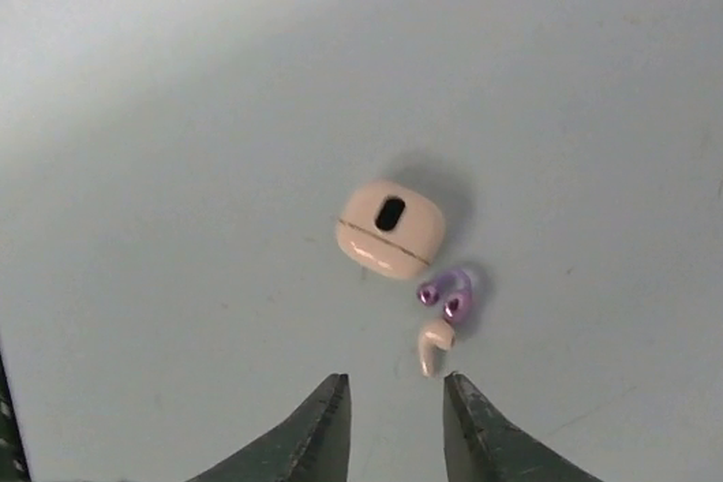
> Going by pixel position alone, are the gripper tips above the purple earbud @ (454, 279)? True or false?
False.
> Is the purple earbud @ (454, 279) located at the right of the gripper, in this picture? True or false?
true
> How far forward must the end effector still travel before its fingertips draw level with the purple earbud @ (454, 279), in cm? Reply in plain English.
Depth-wise, along the approach, the purple earbud @ (454, 279) lies in front of the fingers by 12.7 cm.
